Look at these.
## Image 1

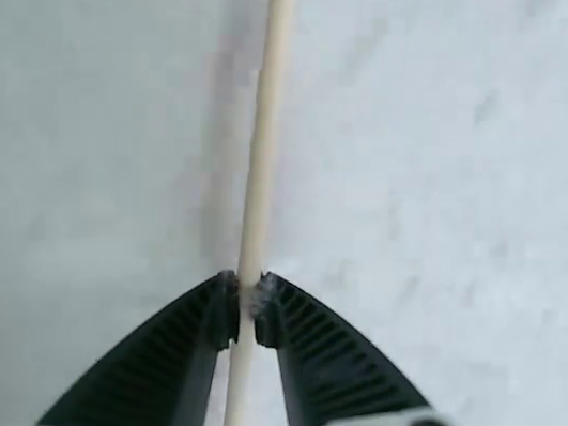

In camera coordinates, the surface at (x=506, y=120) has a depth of 172 mm.
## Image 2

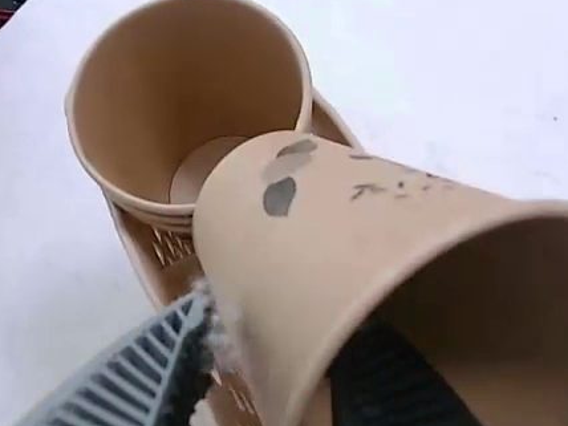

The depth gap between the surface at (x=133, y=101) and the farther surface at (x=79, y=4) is 142 mm.
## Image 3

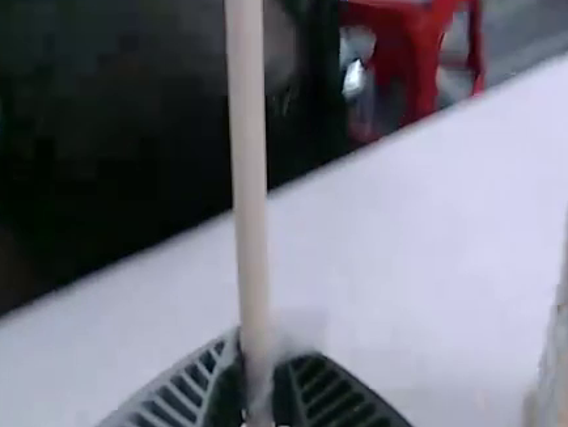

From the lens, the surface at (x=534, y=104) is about 488 mm away.
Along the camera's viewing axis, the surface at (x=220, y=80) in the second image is 237 mm out.
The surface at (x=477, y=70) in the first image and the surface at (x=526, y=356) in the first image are 114 mm apart.
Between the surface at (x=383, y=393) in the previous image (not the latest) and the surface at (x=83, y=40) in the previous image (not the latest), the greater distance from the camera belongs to the surface at (x=83, y=40) in the previous image (not the latest).
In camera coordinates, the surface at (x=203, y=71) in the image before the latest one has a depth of 232 mm.
